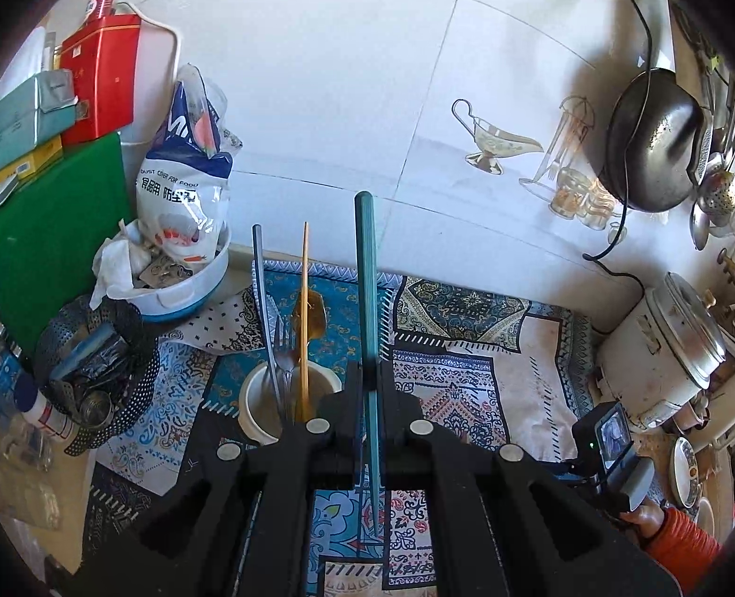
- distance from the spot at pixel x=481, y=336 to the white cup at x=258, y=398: 375 mm
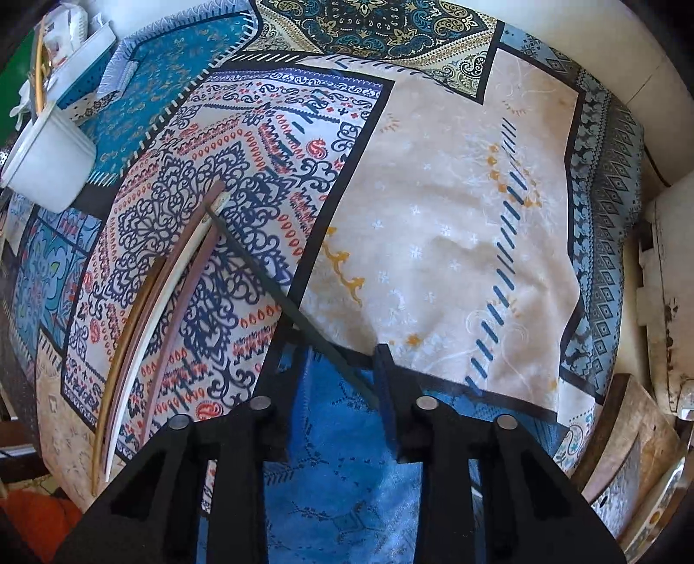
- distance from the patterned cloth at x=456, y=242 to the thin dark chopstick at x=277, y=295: 98 mm
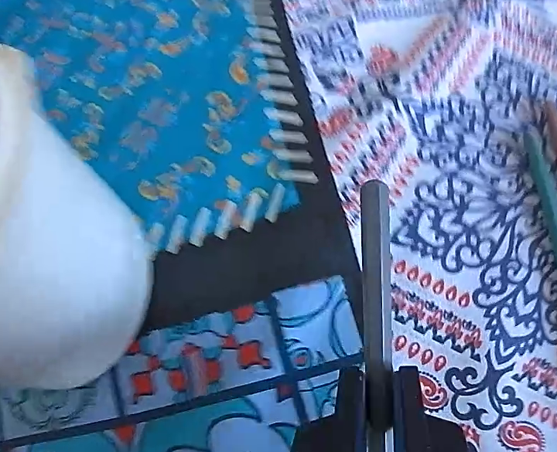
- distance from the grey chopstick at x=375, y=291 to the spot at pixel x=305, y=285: 47 mm
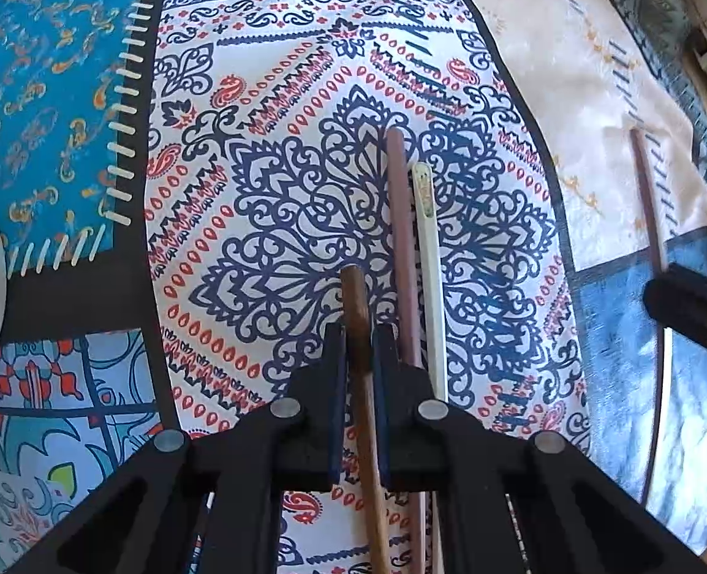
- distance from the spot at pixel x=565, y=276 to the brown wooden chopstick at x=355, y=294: 94 mm
